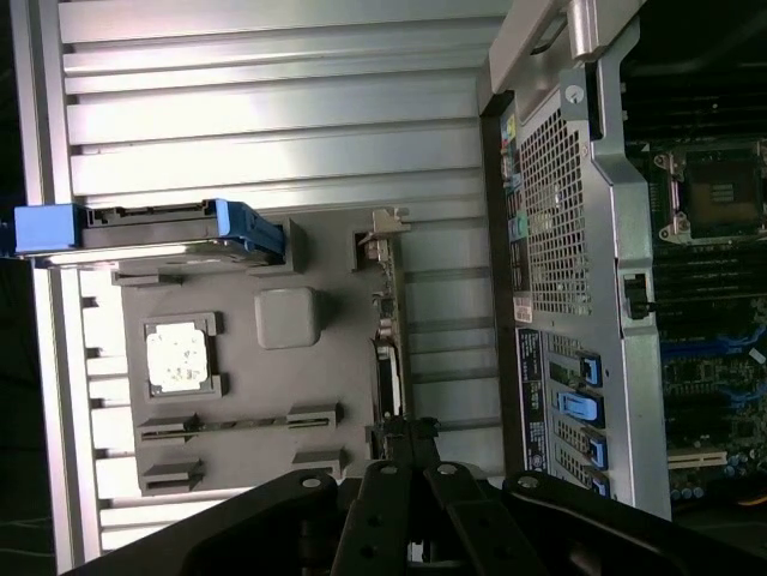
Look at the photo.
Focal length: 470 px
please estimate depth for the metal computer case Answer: 0.227 meters.
